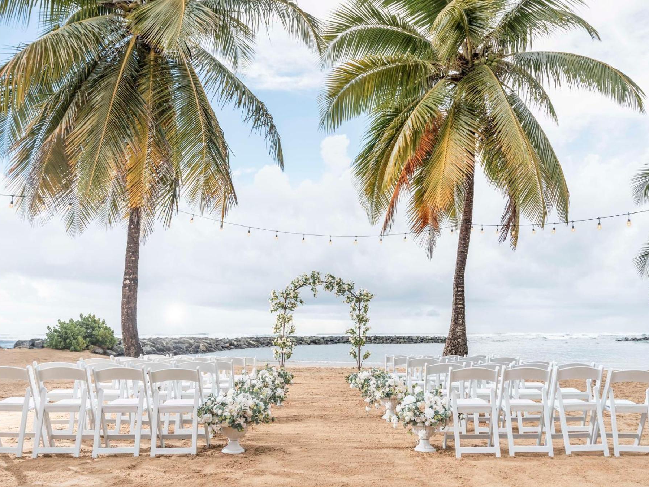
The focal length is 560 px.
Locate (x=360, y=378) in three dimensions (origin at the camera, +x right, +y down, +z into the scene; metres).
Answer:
(0.56, 2.07, 8.53)

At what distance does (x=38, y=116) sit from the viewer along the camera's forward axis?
10613 millimetres

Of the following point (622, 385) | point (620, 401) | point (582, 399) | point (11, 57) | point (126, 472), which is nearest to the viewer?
point (126, 472)

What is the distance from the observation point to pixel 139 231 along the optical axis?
11.6m

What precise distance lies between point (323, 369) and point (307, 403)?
21.7 feet

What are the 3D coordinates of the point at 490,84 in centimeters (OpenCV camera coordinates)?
(324, -311, 1095)

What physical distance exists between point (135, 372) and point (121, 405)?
20.0 inches

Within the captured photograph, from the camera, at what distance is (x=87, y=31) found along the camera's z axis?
9610 millimetres

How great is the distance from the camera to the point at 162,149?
11.0 m

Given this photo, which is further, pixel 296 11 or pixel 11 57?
pixel 296 11

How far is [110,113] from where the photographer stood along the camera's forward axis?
31.1 feet

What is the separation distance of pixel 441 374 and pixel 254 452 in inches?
164

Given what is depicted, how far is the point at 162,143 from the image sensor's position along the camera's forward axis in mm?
10976

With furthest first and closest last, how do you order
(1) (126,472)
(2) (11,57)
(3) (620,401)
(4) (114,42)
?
(4) (114,42), (2) (11,57), (3) (620,401), (1) (126,472)

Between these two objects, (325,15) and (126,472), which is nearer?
(126,472)

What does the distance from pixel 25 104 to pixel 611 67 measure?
40.0 feet

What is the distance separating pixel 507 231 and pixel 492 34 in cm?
452

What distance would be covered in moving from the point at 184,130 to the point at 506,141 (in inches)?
239

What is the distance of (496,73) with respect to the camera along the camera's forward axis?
12.5m

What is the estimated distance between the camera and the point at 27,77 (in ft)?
29.5

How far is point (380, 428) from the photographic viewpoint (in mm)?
7289

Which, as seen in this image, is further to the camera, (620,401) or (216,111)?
(216,111)

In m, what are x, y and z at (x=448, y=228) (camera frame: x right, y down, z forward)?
(3.53, -0.44, 15.95)
